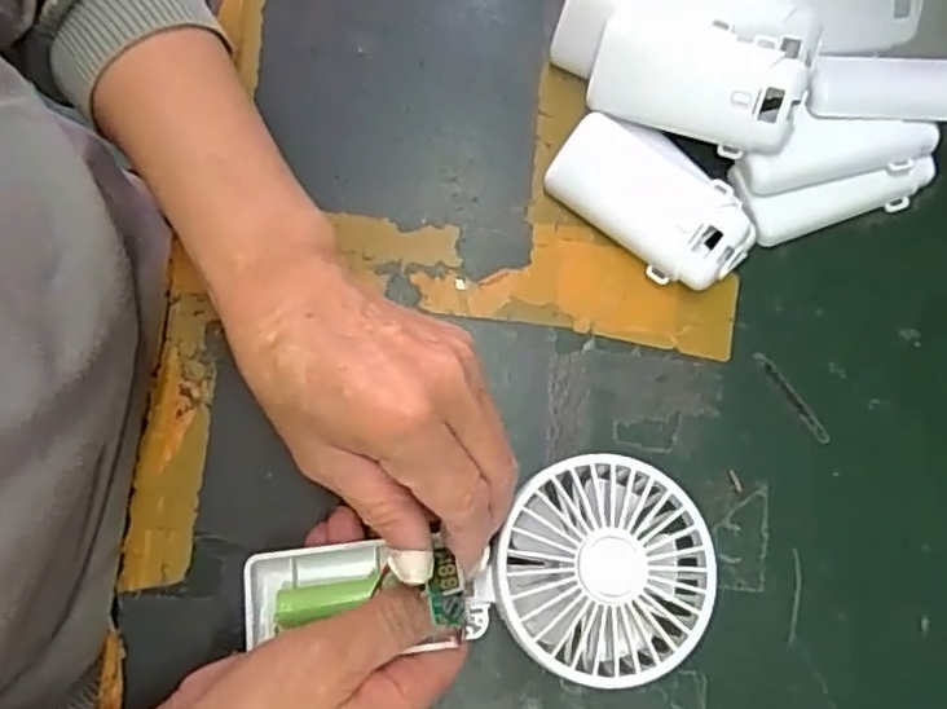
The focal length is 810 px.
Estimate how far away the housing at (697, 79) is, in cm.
37.0
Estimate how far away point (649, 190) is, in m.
0.365
